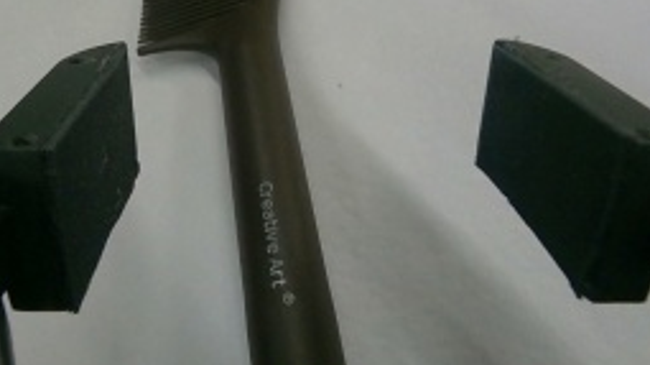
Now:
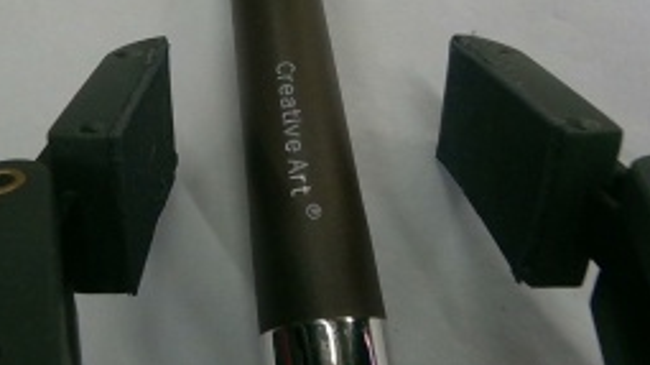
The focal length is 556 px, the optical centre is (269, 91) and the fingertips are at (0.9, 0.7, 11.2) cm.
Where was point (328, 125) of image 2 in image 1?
[300, 232]
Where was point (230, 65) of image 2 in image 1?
[226, 179]
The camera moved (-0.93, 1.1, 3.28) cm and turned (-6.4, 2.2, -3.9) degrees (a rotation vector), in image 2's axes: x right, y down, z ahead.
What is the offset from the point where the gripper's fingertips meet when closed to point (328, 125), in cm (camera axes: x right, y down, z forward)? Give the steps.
Match in image 1: (300, 232)
Lens distortion: small
Corrected for the turn = (300, 232) rotated by (6.4, -2.2, 3.9) degrees = (271, 168)
Parallax in x = 271 - 328 = -57 px
Pixels from centre = 271 - 269 = 2 px
Depth = (focal length × move right - pixels from centre × move ahead) / parallax = (556 × (-0.93) - 2 × 3.28) / (-57) = (-517.08 - 6.56) / (-57) = -523.64 / (-57) = 9.2 cm
Right of the camera = (x - centre x) × depth / focal length = (328 - 269) × 9.2 / 556 = 1.0 cm
Down from the camera = (y - centre y) × depth / focal length = (125 - 91) × 9.2 / 556 = 0.6 cm
From the fingertips = (right, down, depth) - fingertips = (1.0, 0.6, 9.2) - (0.9, 0.7, 11.2) = (0.1, -0.1, -2.0) cm
Between the fingers? yes
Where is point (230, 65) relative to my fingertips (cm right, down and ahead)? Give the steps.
Match in image 1: (226, 179)
Lens distortion: small
Corrected for the turn = (226, 179) rotated by (6.4, -2.2, 3.9) degrees = (201, 113)
Parallax in y = 113 - 65 = 48 px
Pixels from centre = 113 - 91 = 22 px
Depth = (focal length × move down - pixels from centre × move ahead) / parallax = (556 × 1.1 - 22 × 3.28) / 48 = (611.6 - 72.16) / 48 = 539.44 / 48 = 11.2 cm
Right of the camera = (x - centre x) × depth / focal length = (230 - 269) × 11.2 / 556 = -0.8 cm
Down from the camera = (y - centre y) × depth / focal length = (65 - 91) × 11.2 / 556 = -0.5 cm
From the fingertips = (right, down, depth) - fingertips = (-0.8, -0.5, 11.2) - (0.9, 0.7, 11.2) = (-1.7, -1.2, 0.0) cm
Between the fingers? maybe
